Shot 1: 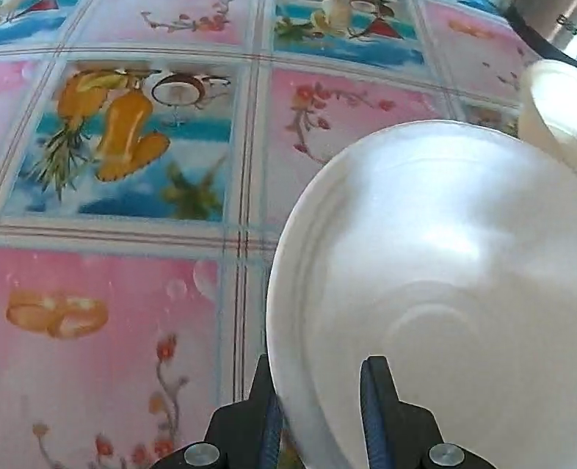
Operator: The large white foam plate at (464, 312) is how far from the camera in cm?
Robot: 16.9 cm
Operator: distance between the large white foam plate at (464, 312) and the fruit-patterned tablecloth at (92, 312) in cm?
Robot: 16.4 cm
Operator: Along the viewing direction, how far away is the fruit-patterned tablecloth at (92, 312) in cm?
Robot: 19.5 cm
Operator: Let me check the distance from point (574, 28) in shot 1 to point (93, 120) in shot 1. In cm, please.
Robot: 43.2 cm
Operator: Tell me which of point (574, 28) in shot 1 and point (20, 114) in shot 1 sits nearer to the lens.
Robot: Point (20, 114) in shot 1
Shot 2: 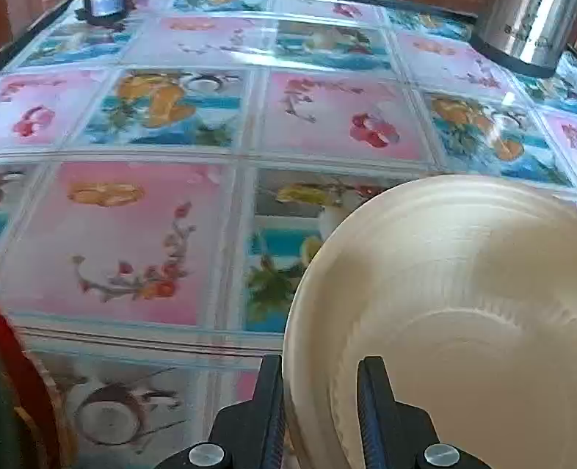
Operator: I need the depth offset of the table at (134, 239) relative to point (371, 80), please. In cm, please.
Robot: -15.8 cm
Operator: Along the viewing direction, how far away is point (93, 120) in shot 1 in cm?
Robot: 25.1 cm
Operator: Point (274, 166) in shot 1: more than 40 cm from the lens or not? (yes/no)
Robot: No
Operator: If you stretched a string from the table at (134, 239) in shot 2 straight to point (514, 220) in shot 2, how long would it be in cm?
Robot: 20.3 cm
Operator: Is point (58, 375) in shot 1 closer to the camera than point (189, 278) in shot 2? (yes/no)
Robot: Yes
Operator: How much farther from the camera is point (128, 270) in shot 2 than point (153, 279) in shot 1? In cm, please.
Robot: 3.4 cm
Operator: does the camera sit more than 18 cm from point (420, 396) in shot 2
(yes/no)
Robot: No
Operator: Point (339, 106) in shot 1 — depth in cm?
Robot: 28.6 cm
